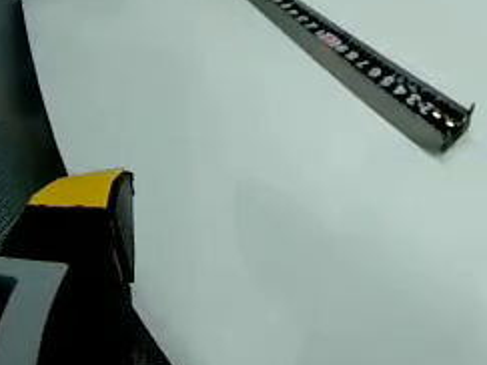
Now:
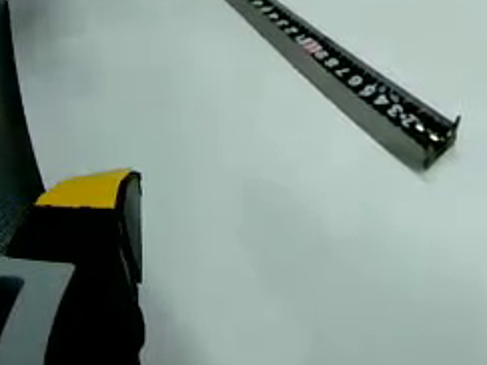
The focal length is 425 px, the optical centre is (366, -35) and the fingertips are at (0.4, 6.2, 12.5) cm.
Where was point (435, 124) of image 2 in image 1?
[451, 111]
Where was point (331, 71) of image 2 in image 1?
[352, 63]
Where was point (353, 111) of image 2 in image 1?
[373, 100]
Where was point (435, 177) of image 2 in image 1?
[451, 160]
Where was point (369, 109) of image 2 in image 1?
[389, 98]
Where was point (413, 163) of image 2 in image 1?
[431, 147]
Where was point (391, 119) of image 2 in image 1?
[410, 107]
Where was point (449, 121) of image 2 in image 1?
[464, 108]
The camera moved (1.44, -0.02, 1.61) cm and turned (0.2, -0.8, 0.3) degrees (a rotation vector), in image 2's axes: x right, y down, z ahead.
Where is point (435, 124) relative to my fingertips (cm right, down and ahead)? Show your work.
Same point in image 1: (451, 111)
Lens distortion: noticeable, but triangulation still works here
Without the rotation = (451, 111) rotated by (-0.2, 0.8, -0.3) degrees = (458, 113)
Parallax in x = 458 - 435 = 23 px
Pixels from centre = 458 - 366 = 92 px
Depth = (focal length * move right - pixels from centre * move ahead) / parallax = (425 * 1.44 - 92 * 1.61) / 23 = (612 - 148.12) / 23 = 463.88 / 23 = 20.2 cm
Right of the camera: about 3.4 cm
Down from the camera: about 8.0 cm
Offset = (right, down, depth) - fingertips = (3.4, 8.0, 20.2) - (0.4, 6.2, 12.5) = (3.0, 1.8, 7.7) cm
Would the fingertips close on that exact spot? no
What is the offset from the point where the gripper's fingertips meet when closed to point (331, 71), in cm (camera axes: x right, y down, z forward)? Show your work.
Same point in image 1: (352, 63)
Lens distortion: small
Without the rotation = (352, 63) rotated by (-0.2, 0.8, -0.3) degrees = (358, 65)
Parallax in x = 358 - 331 = 27 px
Pixels from centre = 358 - 366 = -8 px
Depth = (focal length * move right - pixels from centre * move ahead) / parallax = (425 * 1.44 - (-8) * 1.61) / 27 = (612 - (-12.88)) / 27 = 624.88 / 27 = 23.1 cm
Right of the camera: about -2.0 cm
Down from the camera: about 5.9 cm
Offset = (right, down, depth) - fingertips = (-2.0, 5.9, 23.1) - (0.4, 6.2, 12.5) = (-2.4, -0.3, 10.6) cm
Would the fingertips close on that exact spot? no
